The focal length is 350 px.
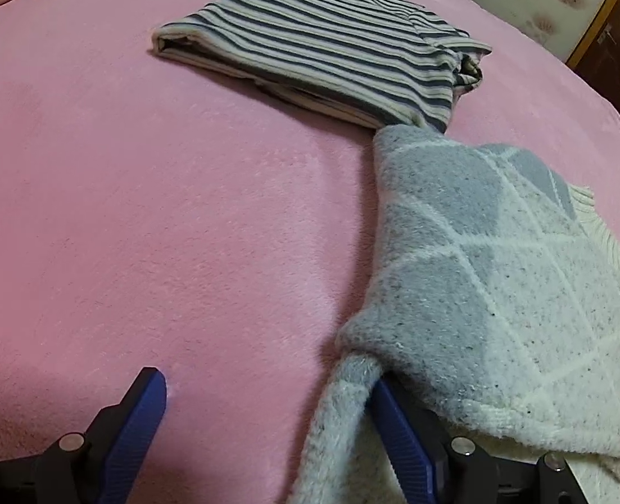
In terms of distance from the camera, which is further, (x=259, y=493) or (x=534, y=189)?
(x=534, y=189)

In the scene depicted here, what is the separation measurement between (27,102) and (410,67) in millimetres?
261

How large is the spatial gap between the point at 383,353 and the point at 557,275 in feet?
0.395

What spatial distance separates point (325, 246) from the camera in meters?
0.156

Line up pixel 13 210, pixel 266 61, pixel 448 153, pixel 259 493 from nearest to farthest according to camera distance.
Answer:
pixel 259 493 < pixel 13 210 < pixel 448 153 < pixel 266 61

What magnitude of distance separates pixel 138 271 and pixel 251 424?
0.071 meters

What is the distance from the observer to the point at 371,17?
253 mm

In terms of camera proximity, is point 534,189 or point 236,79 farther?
point 236,79

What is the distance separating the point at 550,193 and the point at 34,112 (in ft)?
1.127

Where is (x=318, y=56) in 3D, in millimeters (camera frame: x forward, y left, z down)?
(208, -10, -132)

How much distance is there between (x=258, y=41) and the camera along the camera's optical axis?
0.207 metres

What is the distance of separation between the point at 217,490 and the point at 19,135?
0.685 feet

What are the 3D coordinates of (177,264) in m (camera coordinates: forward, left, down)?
(0.128, 0.051, 0.004)

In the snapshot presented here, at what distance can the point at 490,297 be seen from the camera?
0.408 ft

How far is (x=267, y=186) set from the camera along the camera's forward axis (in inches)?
6.47

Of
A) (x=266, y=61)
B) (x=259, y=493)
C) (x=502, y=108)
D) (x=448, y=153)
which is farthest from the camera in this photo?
(x=502, y=108)

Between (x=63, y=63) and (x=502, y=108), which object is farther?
(x=502, y=108)

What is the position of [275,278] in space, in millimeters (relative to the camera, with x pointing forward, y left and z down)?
(138, 14, 10)

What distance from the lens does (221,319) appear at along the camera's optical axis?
0.399ft

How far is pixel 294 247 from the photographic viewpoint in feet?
0.492

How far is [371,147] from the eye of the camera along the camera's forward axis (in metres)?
0.205

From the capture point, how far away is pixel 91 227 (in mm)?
125

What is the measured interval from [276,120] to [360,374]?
0.151 m
